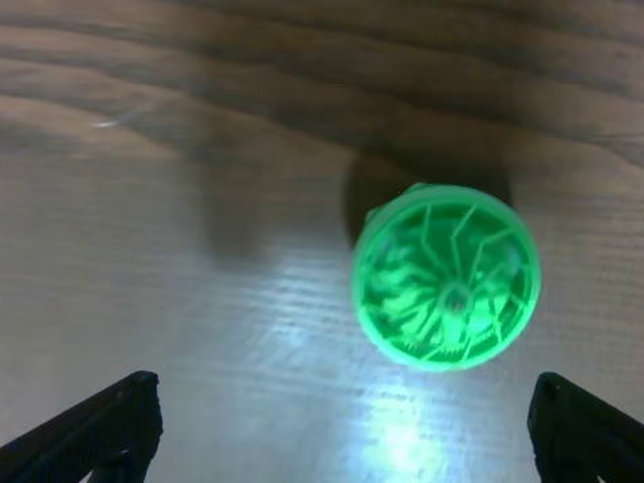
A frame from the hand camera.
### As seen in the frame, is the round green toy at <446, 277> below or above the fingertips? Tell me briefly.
In the frame, the round green toy at <446, 277> is above the fingertips.

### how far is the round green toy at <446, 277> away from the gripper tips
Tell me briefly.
Roughly 4.0 centimeters.

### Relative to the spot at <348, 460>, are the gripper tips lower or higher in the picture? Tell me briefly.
In the picture, the gripper tips appear higher than the spot at <348, 460>.

